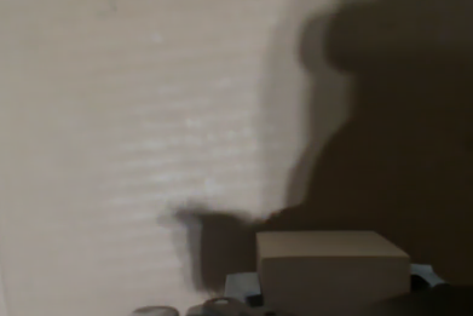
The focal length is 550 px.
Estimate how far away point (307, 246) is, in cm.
18.5
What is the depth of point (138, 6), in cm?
23.8
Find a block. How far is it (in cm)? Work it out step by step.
Location: (332, 268)
Edge pixels: (259, 278), (409, 278)
Span in pixels = 409 − 259 = 150 px
Real span ≈ 4.5 cm
Depth = focal length × real span ÷ span in pixels = 550 × 4.5 ÷ 150 = 16.5 cm
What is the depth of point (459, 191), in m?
0.240
